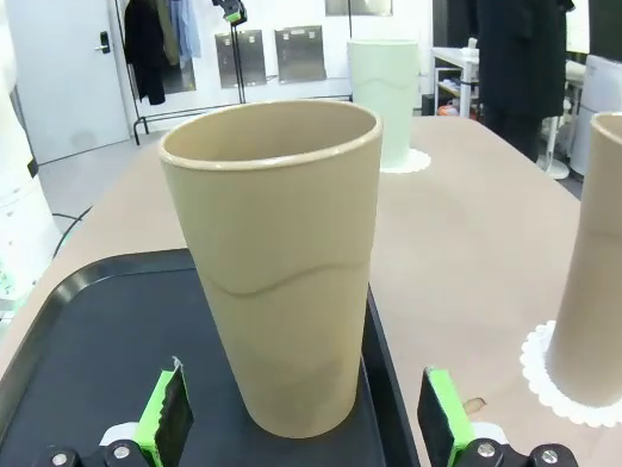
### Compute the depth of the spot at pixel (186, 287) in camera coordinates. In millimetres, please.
332 millimetres

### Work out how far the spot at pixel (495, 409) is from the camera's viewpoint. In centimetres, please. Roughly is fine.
22 centimetres

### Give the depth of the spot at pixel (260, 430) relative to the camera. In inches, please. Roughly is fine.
8 inches

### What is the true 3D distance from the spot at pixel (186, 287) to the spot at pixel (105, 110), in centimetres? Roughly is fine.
402 centimetres

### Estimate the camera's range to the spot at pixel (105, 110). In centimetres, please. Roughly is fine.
368 centimetres

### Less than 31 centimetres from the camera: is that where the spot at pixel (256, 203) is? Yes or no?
Yes

